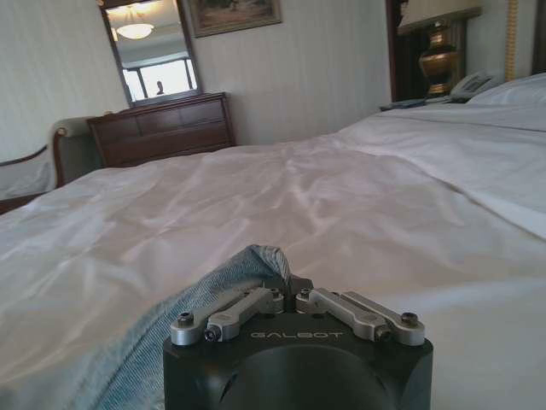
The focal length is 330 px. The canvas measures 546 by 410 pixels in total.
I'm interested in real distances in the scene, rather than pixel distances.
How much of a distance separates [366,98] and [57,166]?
2761 mm

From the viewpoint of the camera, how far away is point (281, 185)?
75.3 cm

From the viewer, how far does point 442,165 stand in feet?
1.861

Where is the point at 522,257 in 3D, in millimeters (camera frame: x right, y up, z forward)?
(252, -51, 329)

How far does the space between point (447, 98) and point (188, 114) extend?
6.185 ft

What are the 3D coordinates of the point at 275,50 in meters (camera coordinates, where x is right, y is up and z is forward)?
(0.051, 1.431, 3.059)

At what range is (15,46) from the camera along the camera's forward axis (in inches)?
114.37

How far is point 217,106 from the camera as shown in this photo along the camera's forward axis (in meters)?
2.733

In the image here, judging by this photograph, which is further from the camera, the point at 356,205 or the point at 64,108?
the point at 64,108

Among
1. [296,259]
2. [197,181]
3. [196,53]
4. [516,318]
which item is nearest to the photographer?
[516,318]

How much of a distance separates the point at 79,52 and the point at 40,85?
0.484 metres

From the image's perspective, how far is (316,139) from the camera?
4.274 ft

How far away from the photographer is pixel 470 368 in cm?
21.9

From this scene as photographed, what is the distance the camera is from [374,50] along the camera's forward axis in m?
3.106

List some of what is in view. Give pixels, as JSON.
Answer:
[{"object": "denim", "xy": [248, 269]}]

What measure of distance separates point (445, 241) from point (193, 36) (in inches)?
124.16

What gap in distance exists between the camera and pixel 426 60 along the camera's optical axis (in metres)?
1.947

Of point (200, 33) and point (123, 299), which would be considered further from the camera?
point (200, 33)
